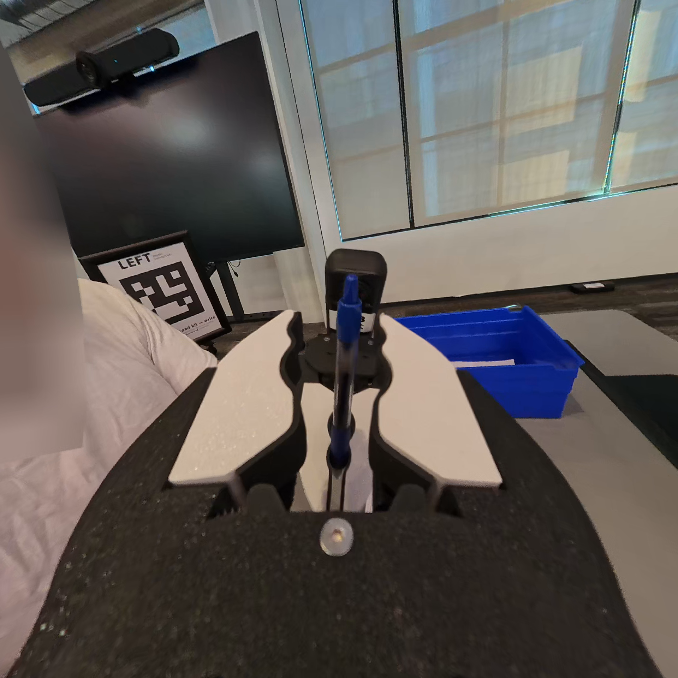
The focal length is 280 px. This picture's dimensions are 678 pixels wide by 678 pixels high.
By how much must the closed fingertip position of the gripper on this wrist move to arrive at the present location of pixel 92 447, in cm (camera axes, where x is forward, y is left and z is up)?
(17.7, 27.7, -13.3)

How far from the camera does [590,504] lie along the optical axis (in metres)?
0.309

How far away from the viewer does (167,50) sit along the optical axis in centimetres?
130.9

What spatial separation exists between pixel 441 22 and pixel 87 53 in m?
2.349

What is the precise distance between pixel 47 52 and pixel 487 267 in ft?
14.348

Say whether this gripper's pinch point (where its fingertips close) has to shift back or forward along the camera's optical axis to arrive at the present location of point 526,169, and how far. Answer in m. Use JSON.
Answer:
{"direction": "forward", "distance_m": 2.249}

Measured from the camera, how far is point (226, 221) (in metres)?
1.707

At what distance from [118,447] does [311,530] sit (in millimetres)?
405

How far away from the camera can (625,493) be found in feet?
1.024

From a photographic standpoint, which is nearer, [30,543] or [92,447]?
[30,543]

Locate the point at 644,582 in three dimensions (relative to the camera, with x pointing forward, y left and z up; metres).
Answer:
(0.246, -0.265, -0.211)

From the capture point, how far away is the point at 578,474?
0.341 metres

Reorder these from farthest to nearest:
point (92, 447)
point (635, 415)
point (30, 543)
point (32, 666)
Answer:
point (635, 415)
point (92, 447)
point (30, 543)
point (32, 666)

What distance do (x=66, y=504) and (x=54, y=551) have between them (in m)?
0.039

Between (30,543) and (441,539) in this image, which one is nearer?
(441,539)

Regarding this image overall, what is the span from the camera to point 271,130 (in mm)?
1457

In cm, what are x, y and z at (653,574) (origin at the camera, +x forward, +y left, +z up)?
(25.0, -27.6, -20.6)

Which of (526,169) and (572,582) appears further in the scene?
(526,169)

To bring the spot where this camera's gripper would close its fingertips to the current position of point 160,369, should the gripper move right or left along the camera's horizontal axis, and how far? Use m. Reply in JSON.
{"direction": "left", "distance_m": 0.268}

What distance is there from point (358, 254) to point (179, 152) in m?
1.914

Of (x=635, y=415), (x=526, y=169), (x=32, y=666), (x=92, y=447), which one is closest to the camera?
(x=32, y=666)

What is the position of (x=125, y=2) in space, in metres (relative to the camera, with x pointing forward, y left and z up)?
(2.286, 1.712, 2.703)

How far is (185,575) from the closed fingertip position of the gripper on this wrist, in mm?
112

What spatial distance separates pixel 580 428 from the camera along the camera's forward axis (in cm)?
39.8

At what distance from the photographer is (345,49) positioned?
2.315m

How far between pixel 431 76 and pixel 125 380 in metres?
3.051

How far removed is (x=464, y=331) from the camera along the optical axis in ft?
1.925
